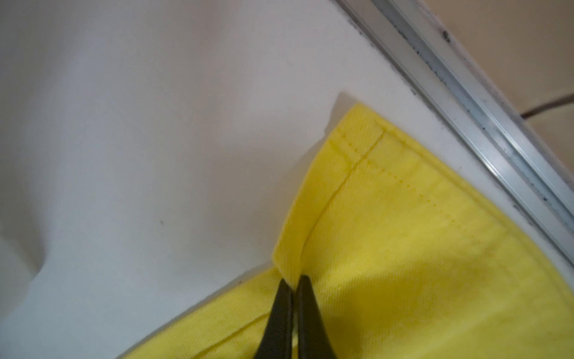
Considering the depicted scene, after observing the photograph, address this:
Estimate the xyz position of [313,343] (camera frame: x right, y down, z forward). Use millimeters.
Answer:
(7, 47, 61)

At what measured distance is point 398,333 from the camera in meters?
0.094

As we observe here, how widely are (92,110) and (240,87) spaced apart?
69mm

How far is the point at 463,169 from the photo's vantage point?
97mm

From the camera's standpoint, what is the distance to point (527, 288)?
0.303ft

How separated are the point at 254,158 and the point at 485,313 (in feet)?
0.415

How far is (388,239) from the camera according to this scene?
9.5cm

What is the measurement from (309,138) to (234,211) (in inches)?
1.91

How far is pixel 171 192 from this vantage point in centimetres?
9.6

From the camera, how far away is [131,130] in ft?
0.307

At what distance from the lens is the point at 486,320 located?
9.3 cm

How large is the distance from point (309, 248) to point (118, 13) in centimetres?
13.3

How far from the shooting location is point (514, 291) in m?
0.092

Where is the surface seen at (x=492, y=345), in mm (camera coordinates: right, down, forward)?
(95, 74, 94)

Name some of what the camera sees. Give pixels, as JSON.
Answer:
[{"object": "metal rail", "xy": [465, 102]}]
